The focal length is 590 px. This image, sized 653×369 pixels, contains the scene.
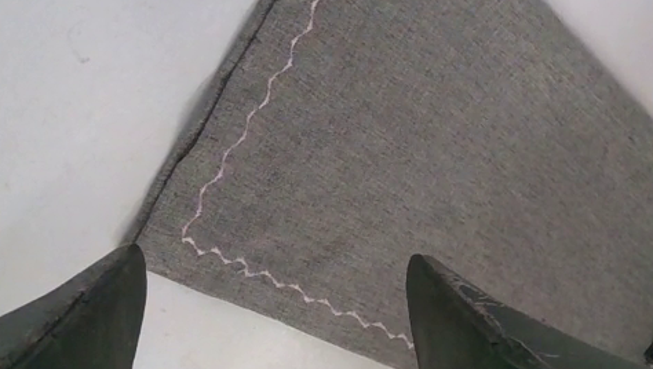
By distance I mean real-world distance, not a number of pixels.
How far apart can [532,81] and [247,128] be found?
0.649 ft

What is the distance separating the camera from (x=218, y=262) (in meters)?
0.322

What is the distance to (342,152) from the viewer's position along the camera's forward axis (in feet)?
1.113

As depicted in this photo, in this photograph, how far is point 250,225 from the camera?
1.066 ft

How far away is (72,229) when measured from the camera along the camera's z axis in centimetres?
28.0

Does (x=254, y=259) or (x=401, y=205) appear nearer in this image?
(x=254, y=259)

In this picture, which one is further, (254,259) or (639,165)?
(639,165)

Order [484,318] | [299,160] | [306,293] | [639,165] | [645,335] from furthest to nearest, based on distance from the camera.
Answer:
[645,335], [639,165], [306,293], [299,160], [484,318]

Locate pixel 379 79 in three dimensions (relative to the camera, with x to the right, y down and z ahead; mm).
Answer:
(29, -60, 341)

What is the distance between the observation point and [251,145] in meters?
0.313

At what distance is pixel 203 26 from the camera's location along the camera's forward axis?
287 millimetres

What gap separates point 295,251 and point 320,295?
0.116 feet

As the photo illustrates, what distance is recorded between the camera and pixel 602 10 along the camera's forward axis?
41.0 centimetres

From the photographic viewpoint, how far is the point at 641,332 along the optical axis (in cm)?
52.5

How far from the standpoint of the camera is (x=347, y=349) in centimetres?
37.9

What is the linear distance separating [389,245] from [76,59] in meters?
0.209

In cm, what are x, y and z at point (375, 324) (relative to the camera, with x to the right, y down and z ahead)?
(3.1, 9.0, 38.3)

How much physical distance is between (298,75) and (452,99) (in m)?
0.105

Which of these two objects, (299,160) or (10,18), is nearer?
(10,18)

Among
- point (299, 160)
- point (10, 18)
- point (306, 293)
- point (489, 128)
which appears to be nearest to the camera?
point (10, 18)

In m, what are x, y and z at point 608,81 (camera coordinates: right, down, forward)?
(0.195, -0.071, 0.428)

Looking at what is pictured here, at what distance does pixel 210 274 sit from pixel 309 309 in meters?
0.069

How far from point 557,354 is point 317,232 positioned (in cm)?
26.1
